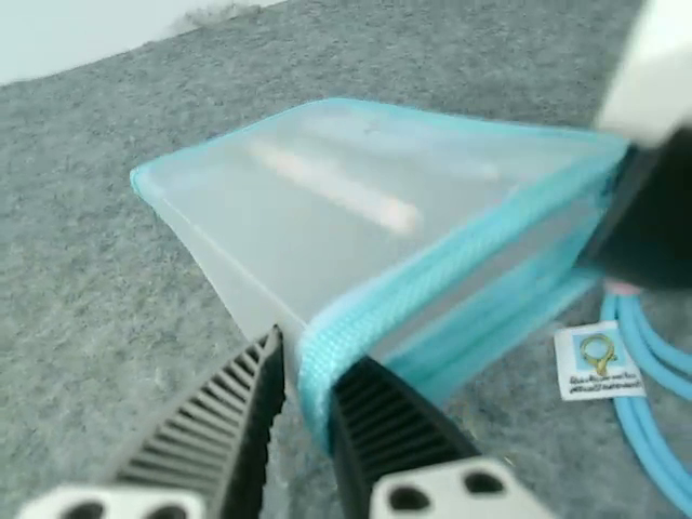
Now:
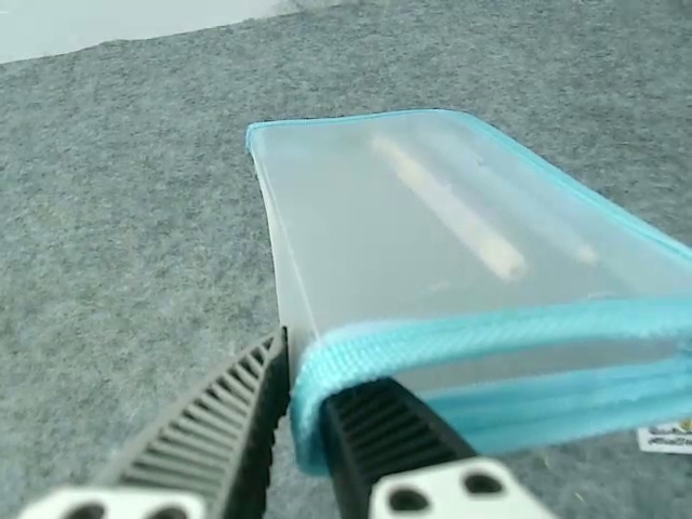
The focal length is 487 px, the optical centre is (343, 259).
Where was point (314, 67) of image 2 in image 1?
[217, 82]
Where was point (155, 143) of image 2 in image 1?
[62, 180]
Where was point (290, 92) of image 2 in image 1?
[195, 110]
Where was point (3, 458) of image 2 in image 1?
out of view
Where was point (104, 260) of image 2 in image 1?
[20, 307]
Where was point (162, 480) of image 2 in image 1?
on the gripper
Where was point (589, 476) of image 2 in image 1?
[516, 437]
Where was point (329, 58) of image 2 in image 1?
[231, 71]
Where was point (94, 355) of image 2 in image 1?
[19, 406]
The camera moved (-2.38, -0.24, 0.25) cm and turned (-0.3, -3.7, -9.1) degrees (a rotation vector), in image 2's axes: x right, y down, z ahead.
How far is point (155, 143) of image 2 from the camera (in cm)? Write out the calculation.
In image 1: (62, 180)
Lens distortion: small
With the camera's turn undone = (62, 180) rotated by (0.3, 3.7, 9.1) degrees = (118, 140)
Shift in x = 118 − 155 = -37 px
Pixels from centre = 118 − 343 = -225 px
Depth = (focal length × move right − pixels from centre × move ahead) / shift = (487 × (-2.38) − (-225) × 0.25) / (-37) = (-1159.06 − (-56.25)) / (-37) = -1102.81 / (-37) = 29.8 cm
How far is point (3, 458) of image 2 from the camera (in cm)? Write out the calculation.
In image 1: out of view, so can't triangulate
Depth ≈ 19.4 cm
